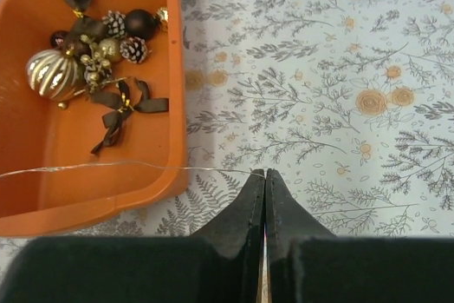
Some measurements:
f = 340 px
**If air were blown at the gold striped ball located at 55,75 from the photo's middle outward, which way would the gold striped ball located at 55,75 be pushed, left or right?**
Left

**If the image were flipped left-to-right, on which side of the gold striped ball located at 55,75 would the dark ball located at 141,25 be, right or left?**
Left

**If the camera pans left, will the dark ball located at 141,25 drift toward the middle of the frame?**
Yes

**If a scanner read this picture from top to bottom, which of the gold striped ball located at 55,75 or the dark ball located at 141,25 would get scanned last?**
The gold striped ball

